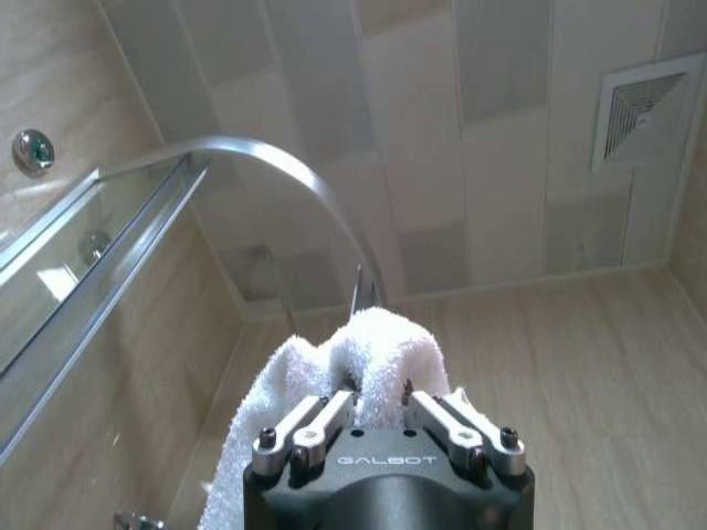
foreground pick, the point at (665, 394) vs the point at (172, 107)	The point at (665, 394)
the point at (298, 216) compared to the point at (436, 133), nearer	The point at (436, 133)
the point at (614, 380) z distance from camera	1.2 m
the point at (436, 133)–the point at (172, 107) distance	1.0 m
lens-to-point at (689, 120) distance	1.2 m
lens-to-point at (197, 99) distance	1.4 m
